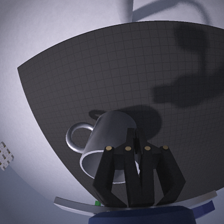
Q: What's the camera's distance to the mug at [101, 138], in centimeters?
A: Maybe 14.4 cm.
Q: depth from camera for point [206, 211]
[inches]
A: Around 33.6 in.
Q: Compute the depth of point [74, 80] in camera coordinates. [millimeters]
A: Its depth is about 191 mm.
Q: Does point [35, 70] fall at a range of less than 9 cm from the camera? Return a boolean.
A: false
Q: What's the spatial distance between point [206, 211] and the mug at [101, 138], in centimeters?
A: Somewhere around 231.3 cm.
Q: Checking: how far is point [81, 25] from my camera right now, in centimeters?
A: Approximately 72.6 cm.
